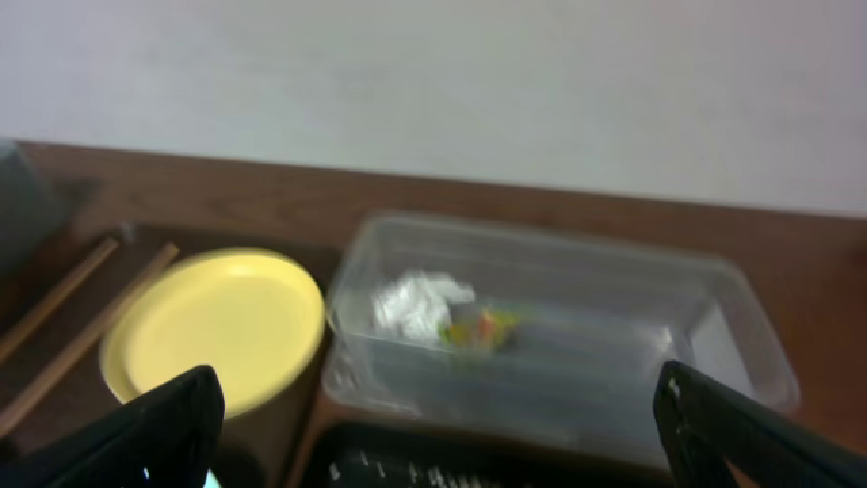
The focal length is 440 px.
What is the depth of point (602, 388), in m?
0.308
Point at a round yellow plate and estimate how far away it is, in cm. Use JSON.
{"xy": [230, 313], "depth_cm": 42.6}
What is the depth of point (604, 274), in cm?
39.1
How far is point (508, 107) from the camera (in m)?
0.541
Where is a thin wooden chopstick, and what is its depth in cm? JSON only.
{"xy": [86, 339], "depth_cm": 39.6}
